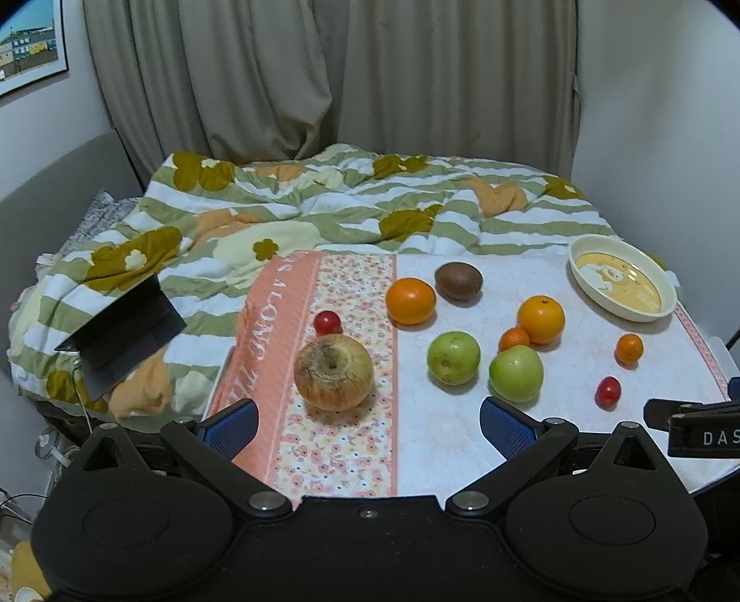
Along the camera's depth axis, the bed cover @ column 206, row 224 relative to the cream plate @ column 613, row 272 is farther.
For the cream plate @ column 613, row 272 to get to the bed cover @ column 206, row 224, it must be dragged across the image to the left.
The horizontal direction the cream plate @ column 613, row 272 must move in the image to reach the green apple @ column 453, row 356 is left.
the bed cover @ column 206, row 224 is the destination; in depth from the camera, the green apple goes farther
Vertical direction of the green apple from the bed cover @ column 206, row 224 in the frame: down
